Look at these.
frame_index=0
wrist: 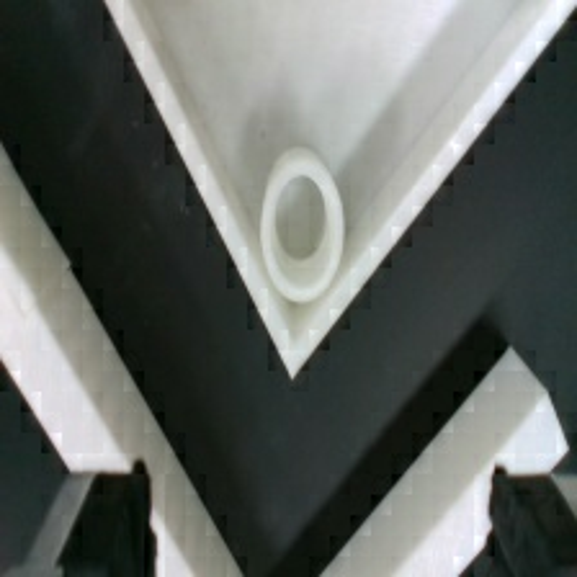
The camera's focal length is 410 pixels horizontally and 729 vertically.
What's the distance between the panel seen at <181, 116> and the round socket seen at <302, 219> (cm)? 5.8 cm.
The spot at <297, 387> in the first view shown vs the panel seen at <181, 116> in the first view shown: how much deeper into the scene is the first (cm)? 4.7 cm.
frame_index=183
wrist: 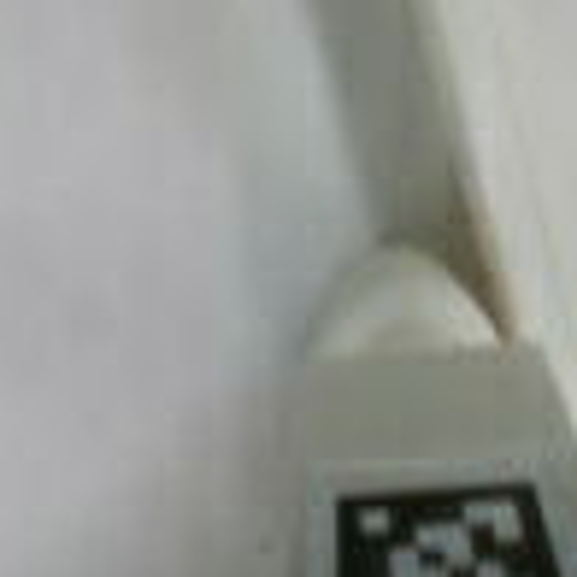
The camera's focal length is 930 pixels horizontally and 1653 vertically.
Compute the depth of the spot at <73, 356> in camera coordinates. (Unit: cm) 15.2 cm.
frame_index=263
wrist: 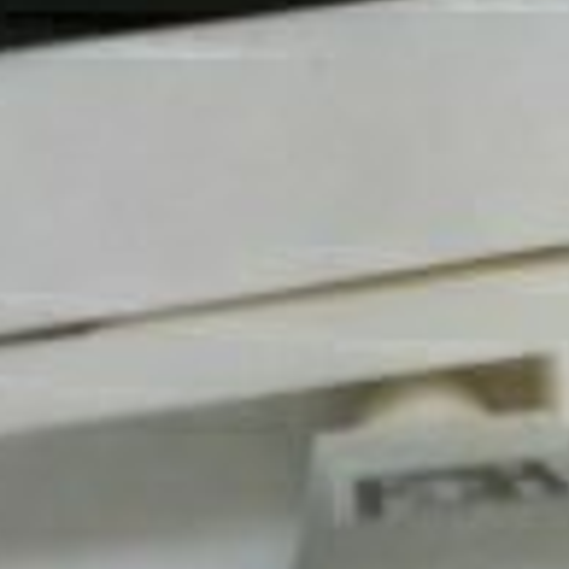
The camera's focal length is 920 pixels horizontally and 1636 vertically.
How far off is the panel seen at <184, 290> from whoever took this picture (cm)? 12.3 cm.
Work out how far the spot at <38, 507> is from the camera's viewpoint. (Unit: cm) 15.3 cm.
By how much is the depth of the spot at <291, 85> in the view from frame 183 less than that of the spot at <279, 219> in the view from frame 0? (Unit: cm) 3.2 cm.
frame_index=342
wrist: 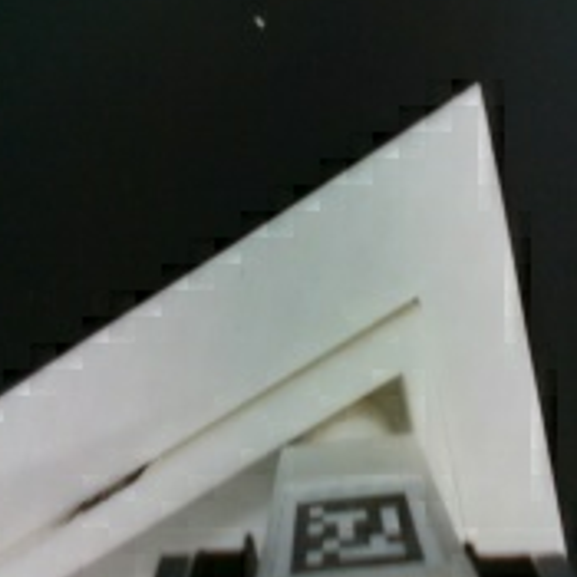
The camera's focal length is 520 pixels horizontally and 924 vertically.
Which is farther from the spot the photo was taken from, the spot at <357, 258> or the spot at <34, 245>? The spot at <34, 245>.
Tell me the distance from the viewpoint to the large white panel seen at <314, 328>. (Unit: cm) 11.6 cm.
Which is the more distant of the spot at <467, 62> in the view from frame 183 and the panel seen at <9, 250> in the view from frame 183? The panel seen at <9, 250> in the view from frame 183.
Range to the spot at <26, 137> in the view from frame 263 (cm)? 12.5 cm.
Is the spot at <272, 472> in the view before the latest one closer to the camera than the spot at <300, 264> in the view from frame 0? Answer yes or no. Yes.
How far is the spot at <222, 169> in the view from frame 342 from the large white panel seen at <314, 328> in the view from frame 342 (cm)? 4.5 cm.
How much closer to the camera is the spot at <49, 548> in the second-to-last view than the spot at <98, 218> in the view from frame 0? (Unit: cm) 2.6 cm.
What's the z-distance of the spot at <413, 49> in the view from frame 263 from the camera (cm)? 11.9 cm.
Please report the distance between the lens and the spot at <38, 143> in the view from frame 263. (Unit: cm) 12.5 cm.
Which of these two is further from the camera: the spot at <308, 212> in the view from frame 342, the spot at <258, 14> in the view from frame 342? The spot at <258, 14> in the view from frame 342.
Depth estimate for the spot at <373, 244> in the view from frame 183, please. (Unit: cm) 15.0 cm.
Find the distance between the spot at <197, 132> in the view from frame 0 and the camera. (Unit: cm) 15.8 cm.
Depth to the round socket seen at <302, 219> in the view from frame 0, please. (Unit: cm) 18.2 cm.
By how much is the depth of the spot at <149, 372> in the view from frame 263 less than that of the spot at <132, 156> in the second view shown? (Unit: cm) 2.6 cm.
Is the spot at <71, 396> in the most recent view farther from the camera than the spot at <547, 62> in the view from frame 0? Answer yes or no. No.
